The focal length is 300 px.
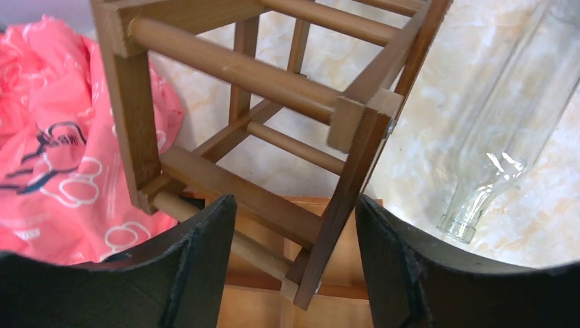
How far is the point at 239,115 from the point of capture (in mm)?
254

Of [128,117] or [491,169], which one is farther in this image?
[491,169]

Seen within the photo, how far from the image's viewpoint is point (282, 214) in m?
0.172

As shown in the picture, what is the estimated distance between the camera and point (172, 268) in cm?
7.9

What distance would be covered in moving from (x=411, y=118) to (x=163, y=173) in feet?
0.837

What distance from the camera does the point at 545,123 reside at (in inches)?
11.56

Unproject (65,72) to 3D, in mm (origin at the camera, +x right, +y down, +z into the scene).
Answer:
(-237, -95, 301)

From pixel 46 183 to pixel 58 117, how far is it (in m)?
0.086

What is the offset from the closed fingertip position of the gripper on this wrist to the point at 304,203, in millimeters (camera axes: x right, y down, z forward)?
(9, 19, 133)

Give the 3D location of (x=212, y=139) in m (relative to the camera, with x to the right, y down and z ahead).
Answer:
(-0.064, -0.020, 0.231)

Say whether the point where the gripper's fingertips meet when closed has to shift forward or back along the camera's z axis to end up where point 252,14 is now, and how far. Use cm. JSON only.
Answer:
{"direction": "forward", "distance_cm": 4.9}

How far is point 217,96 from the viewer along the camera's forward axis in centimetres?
37.2

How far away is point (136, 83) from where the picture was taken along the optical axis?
0.142m

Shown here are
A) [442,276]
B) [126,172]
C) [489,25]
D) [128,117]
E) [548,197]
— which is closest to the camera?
[442,276]

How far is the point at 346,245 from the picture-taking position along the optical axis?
308mm

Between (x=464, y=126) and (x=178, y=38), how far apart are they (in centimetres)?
29.7

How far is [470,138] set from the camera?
1.001 ft

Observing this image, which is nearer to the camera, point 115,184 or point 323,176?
point 115,184

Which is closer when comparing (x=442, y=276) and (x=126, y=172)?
(x=442, y=276)

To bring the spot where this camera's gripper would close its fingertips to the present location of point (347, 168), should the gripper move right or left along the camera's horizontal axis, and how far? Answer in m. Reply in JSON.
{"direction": "right", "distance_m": 0.019}

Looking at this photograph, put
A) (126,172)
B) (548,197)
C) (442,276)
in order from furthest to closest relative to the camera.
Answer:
(548,197)
(126,172)
(442,276)

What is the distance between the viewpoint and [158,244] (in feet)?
0.278

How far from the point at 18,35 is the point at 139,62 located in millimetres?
342

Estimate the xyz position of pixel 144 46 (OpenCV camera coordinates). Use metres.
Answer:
(-0.063, -0.049, 0.122)

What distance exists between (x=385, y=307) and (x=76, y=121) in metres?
0.287

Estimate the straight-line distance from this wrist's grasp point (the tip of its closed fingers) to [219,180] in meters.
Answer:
0.059

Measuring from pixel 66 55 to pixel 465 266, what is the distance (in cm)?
39.3
